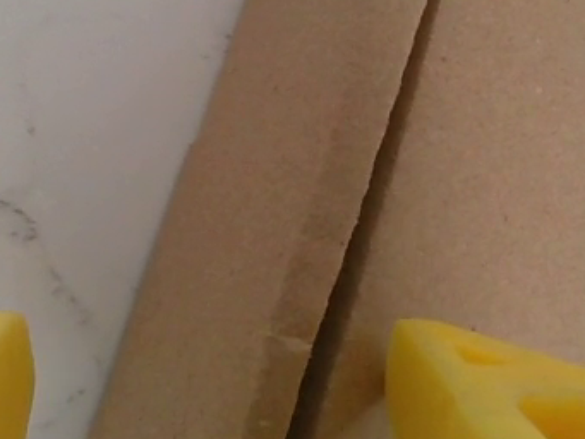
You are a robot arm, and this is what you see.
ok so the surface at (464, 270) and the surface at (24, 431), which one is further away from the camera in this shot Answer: the surface at (464, 270)
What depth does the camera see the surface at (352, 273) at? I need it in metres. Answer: 0.107 m
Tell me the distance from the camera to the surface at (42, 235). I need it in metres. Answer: 0.119 m
